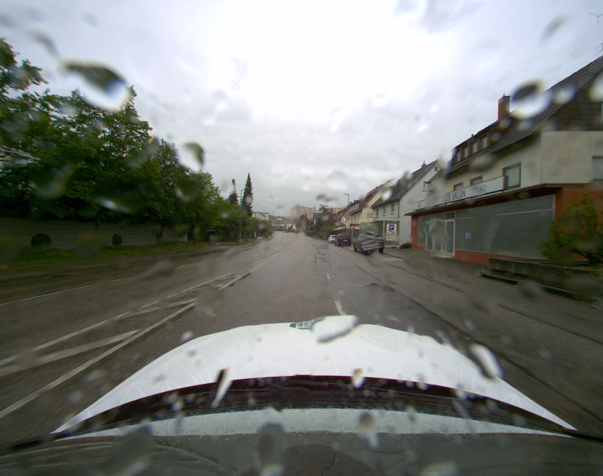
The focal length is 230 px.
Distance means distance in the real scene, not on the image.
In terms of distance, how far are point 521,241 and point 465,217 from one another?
381 centimetres

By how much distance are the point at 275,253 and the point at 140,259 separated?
9.18m

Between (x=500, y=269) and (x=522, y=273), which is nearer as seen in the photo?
(x=522, y=273)

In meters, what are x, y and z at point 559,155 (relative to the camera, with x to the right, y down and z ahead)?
(12.30, -3.86, 10.79)

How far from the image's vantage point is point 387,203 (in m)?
32.1

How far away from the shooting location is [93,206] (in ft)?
40.8

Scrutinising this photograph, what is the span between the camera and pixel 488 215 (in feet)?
37.7

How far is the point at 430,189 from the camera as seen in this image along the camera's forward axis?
28143 millimetres

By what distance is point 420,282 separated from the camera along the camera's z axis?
7.53 meters

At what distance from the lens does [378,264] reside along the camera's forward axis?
483 inches

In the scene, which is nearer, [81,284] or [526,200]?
[81,284]

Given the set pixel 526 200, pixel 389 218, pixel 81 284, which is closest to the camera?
pixel 81 284

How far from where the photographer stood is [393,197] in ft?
98.6

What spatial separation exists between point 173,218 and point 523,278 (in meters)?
23.5

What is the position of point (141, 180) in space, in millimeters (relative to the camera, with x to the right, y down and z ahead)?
(-11684, -4145, 17194)

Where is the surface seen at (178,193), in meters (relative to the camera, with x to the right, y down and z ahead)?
(-9.86, -3.52, 18.77)

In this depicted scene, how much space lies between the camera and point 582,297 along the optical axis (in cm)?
512

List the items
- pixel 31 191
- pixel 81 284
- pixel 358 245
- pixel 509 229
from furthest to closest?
1. pixel 358 245
2. pixel 31 191
3. pixel 509 229
4. pixel 81 284

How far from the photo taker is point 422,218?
61.3 feet

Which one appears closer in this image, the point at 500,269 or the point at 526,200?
the point at 500,269

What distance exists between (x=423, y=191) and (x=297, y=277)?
25612mm

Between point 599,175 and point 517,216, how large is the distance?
206 inches

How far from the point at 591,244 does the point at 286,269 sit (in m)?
9.57
